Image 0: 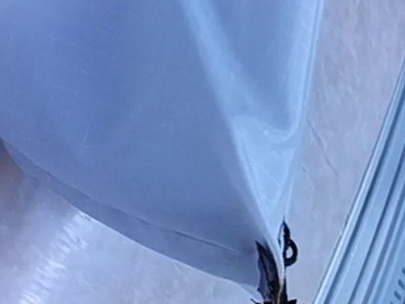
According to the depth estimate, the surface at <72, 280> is 16.6 centimeters from the camera.
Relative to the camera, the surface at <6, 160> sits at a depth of 14.9 centimeters.
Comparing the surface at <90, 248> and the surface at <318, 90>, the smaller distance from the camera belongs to the surface at <90, 248>.
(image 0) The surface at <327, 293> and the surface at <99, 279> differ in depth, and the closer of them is the surface at <99, 279>.
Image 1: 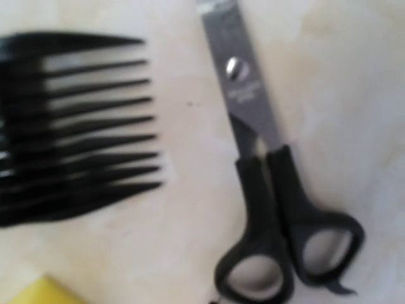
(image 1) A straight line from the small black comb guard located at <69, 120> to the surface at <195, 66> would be 3.5 centimeters long.
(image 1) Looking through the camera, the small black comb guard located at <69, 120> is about 7.9 centimeters away.
